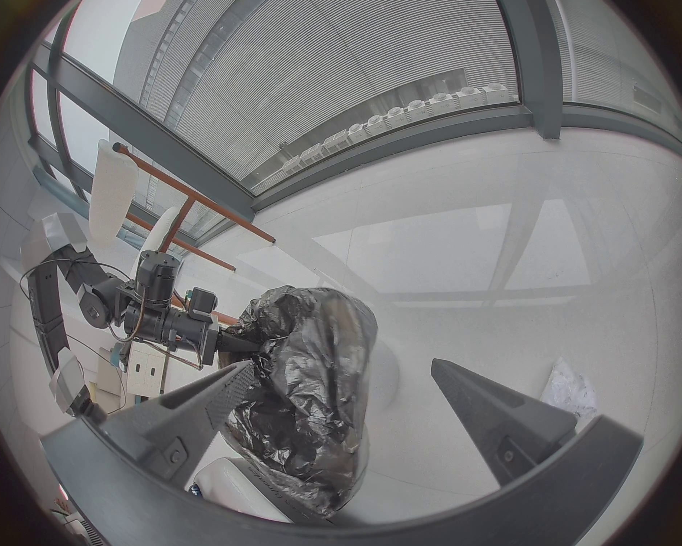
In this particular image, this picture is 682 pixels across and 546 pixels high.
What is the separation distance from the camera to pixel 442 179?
1.473ft

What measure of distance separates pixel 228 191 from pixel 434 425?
1.32m

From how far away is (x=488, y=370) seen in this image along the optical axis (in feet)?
0.85

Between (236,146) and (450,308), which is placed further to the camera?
(236,146)

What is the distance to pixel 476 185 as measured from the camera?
0.38 m

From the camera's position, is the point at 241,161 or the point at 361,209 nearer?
the point at 361,209

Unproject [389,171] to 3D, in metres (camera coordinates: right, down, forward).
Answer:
(0.164, -0.343, 0.579)

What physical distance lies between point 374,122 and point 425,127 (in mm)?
199

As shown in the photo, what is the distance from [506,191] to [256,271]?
923 mm

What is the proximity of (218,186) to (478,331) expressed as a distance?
4.208ft

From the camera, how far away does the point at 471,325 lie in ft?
1.00

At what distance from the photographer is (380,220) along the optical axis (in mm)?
515

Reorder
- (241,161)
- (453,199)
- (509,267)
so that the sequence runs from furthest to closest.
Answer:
(241,161)
(453,199)
(509,267)

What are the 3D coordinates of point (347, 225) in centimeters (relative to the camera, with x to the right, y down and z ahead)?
(2.1, -14.8, 58.2)

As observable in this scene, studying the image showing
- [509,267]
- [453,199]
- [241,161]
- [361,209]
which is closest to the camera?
[509,267]

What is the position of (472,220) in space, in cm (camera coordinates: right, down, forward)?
(29.7, -11.8, 36.5)

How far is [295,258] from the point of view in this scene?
67.0 cm

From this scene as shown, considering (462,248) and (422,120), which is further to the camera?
(422,120)

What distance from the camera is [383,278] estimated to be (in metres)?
0.44

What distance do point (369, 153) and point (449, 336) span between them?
0.66m

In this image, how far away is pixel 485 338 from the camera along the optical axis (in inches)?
11.12

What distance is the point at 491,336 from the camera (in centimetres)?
27.8

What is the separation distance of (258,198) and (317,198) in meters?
0.54
